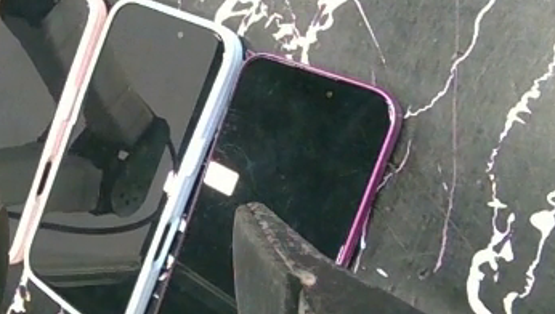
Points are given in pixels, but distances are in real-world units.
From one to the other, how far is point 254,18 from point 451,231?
0.120 meters

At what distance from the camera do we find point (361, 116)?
268 mm

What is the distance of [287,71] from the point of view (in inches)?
11.17

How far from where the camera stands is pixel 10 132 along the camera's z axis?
0.354 meters

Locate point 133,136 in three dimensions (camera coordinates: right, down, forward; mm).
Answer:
(-66, -9, 315)

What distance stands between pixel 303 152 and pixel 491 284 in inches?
3.15

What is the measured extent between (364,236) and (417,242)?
0.064 feet

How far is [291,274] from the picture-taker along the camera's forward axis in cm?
10.1

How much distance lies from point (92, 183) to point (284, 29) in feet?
0.380

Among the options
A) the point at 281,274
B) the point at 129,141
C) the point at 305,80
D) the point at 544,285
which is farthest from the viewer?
the point at 129,141

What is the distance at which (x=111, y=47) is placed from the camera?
32.5cm

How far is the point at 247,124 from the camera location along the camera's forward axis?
0.953ft

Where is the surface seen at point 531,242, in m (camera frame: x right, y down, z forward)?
(0.082, 0.028, 0.248)

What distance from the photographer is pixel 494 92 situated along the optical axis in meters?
0.257

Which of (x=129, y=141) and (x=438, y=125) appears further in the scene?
(x=129, y=141)

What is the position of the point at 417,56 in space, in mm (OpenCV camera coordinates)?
(51, -38, 271)

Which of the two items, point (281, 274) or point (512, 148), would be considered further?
point (512, 148)

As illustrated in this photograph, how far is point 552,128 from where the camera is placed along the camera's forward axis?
9.77 inches

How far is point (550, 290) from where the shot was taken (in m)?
0.245

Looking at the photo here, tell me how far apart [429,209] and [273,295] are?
172mm

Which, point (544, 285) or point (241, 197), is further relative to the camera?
point (241, 197)

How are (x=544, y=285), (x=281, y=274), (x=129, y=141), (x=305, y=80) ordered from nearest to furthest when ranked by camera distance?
(x=281, y=274), (x=544, y=285), (x=305, y=80), (x=129, y=141)

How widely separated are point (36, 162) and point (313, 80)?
0.154m
